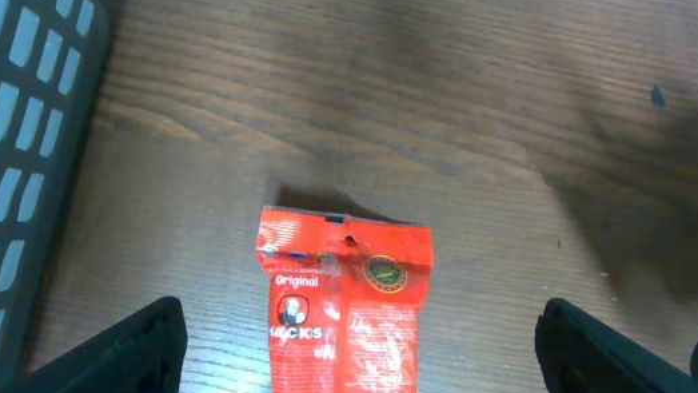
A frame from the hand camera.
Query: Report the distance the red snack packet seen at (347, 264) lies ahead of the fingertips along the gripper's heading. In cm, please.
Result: The red snack packet is 13.5 centimetres ahead.
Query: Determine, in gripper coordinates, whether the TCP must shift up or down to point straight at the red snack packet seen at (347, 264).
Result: The gripper should go down.
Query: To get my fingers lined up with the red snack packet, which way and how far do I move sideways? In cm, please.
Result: That's 0.6 centimetres to the left.
